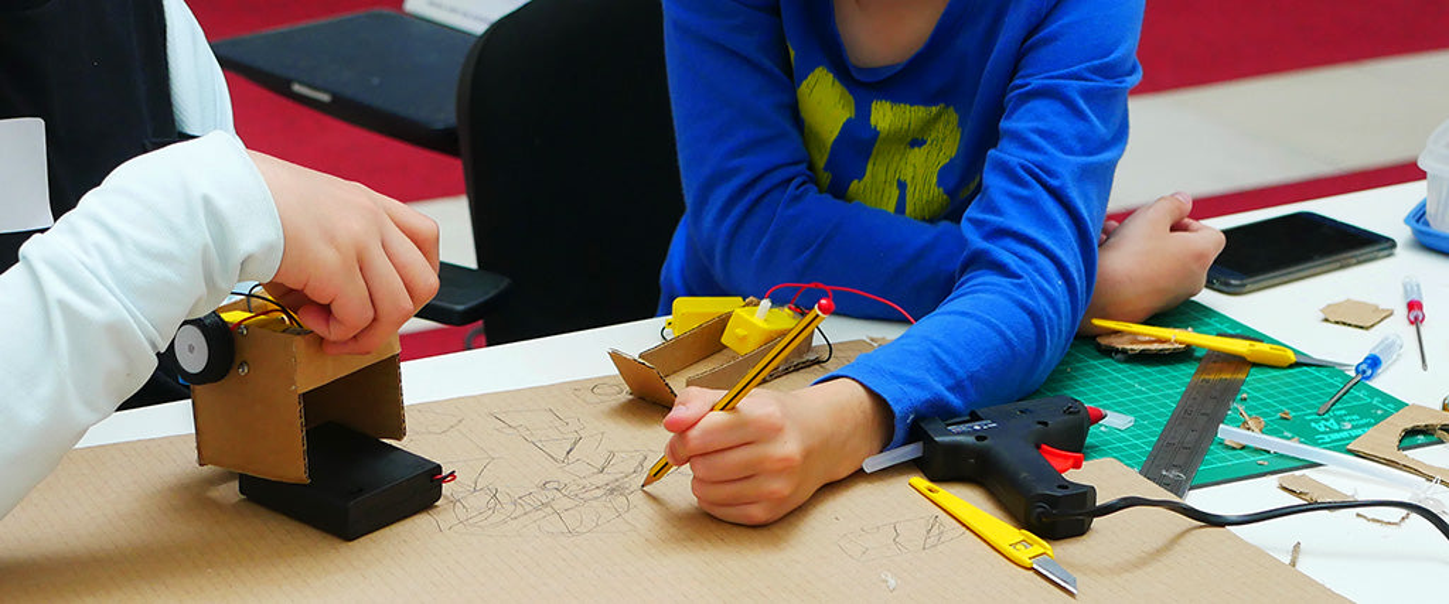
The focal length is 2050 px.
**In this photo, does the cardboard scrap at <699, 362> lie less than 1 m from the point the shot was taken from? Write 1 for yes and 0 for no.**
0

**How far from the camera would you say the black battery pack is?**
about 1.087 m

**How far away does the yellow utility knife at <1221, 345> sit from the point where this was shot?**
about 1.325 m

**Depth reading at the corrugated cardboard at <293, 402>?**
about 1.062 m

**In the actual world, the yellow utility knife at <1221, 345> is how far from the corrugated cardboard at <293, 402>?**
about 0.606 m

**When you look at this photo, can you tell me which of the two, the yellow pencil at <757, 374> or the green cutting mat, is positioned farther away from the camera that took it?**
the green cutting mat

